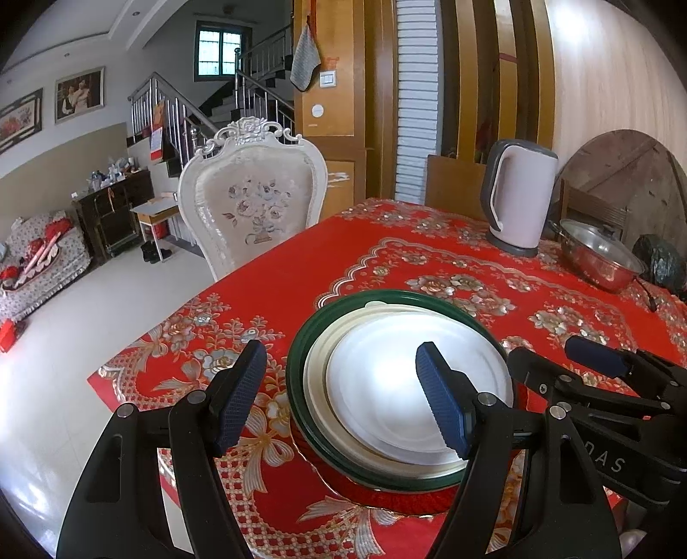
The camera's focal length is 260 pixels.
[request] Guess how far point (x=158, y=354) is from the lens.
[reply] 26.2 cm
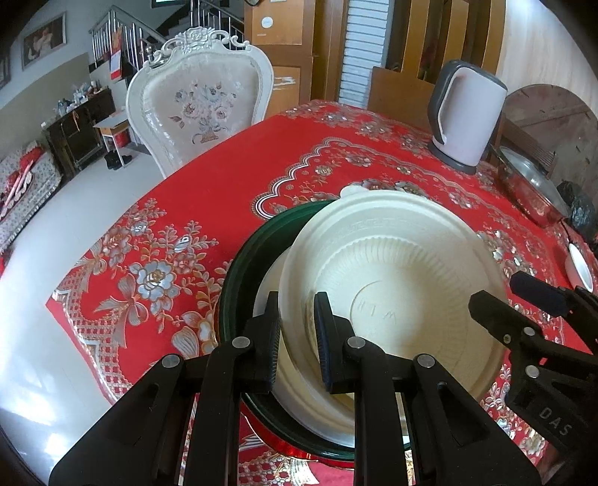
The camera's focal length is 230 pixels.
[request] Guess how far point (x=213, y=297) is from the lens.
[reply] 20.2 cm
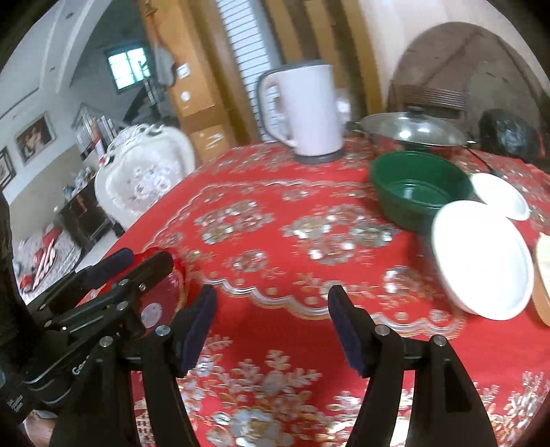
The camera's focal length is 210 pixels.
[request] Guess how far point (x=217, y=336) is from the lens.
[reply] 21.7 cm
